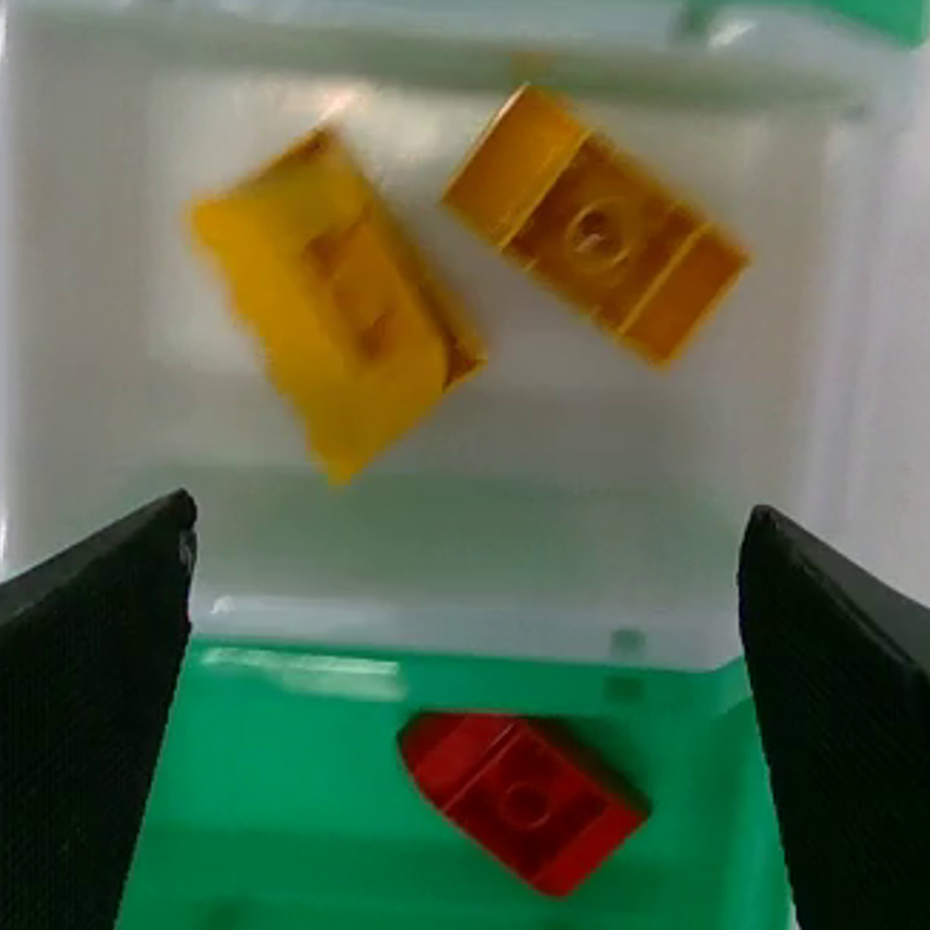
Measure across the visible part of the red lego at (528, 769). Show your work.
Real size ≈ 3.5 cm
Edge pixels: (471, 840), (561, 729)
Size in the image = √((561 − 471)² + (840 − 729)²) = 143 px
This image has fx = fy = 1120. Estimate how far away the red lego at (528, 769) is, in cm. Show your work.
Depth = focal length × real size / size in the image = 1120 × 3.5 / 143 = 27.4 cm
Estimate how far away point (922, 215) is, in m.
0.27
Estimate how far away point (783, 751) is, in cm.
12.6
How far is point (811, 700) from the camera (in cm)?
11.4
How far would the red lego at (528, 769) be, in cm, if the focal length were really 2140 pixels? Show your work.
Depth = focal length × real size / size in the image = 2140 × 3.5 / 143 = 52.4 cm
